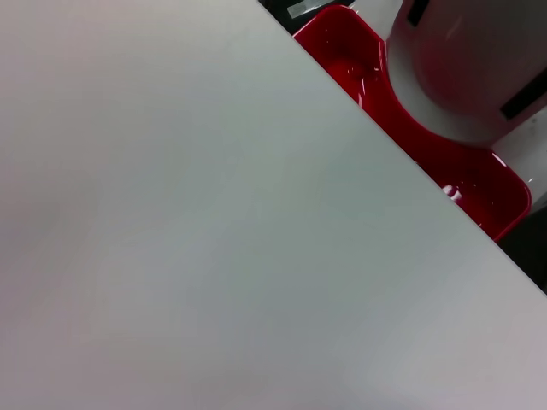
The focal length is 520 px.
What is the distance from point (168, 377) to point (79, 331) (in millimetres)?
38

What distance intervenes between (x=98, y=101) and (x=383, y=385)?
0.526ft

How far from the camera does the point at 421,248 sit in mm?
207

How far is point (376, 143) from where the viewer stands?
0.708 feet

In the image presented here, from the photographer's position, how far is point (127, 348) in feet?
0.65

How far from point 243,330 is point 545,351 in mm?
116

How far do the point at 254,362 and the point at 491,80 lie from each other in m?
0.48

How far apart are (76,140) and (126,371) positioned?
0.09 m

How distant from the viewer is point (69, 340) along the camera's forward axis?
0.20 metres

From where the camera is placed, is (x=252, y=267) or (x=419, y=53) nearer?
(x=252, y=267)

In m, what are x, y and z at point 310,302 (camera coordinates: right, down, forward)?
(0.017, 0.037, 0.203)

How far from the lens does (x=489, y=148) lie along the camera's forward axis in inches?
25.39

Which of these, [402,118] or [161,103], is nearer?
[161,103]

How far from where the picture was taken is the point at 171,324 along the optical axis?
0.20 m

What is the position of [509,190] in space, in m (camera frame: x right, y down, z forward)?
(0.300, -0.022, 0.651)

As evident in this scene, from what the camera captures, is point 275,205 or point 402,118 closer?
point 275,205

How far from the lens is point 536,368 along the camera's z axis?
7.84 inches

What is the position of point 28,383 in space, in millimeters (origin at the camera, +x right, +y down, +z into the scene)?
(-89, 65, 196)

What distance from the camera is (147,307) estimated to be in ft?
0.66

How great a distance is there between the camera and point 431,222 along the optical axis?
210mm

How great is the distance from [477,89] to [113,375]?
0.53 metres
